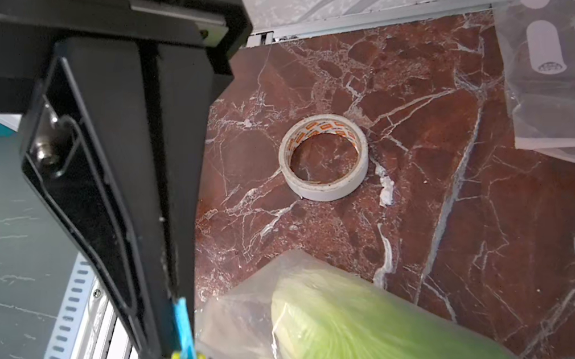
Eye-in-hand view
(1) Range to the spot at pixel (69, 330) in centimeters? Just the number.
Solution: 42.3
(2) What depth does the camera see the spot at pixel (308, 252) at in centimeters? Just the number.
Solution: 42.5
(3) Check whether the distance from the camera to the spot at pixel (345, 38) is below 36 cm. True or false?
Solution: False.
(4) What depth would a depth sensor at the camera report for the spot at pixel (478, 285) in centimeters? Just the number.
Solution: 39.1
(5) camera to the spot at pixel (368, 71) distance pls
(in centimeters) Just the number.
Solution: 51.3
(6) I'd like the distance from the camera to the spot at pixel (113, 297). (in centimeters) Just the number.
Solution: 11.1
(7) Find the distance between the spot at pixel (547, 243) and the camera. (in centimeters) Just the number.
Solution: 39.8
